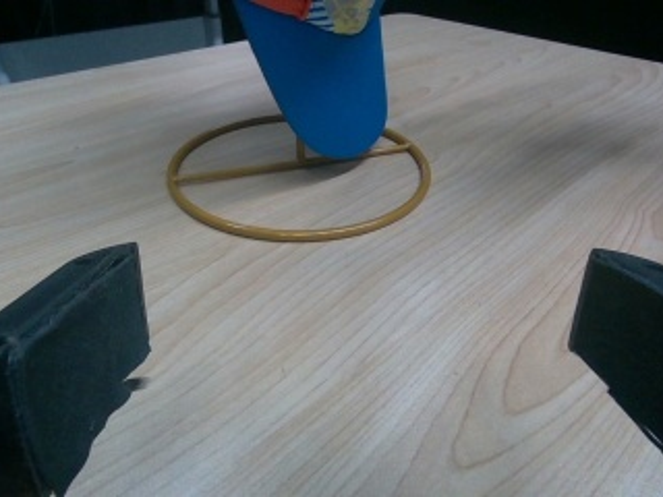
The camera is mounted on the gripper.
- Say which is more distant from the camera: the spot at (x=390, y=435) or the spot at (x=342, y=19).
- the spot at (x=342, y=19)
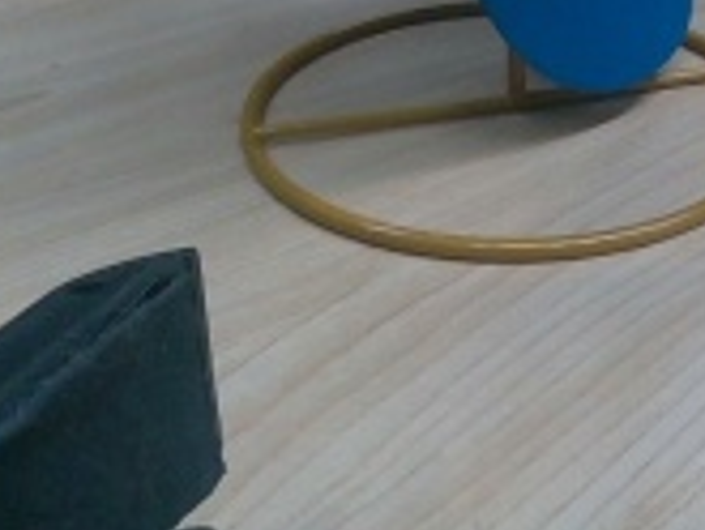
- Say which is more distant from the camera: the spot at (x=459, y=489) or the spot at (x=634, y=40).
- the spot at (x=634, y=40)
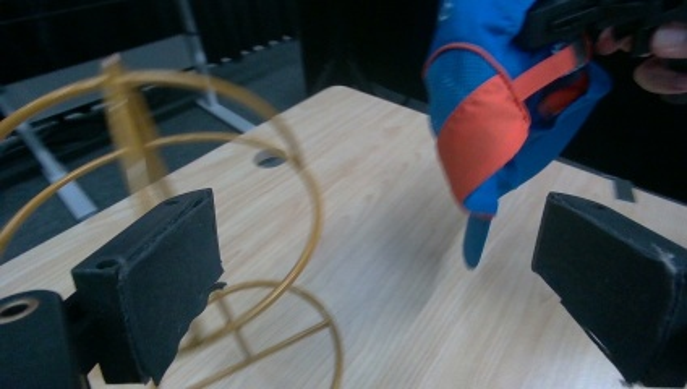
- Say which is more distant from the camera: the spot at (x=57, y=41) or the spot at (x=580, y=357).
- the spot at (x=57, y=41)
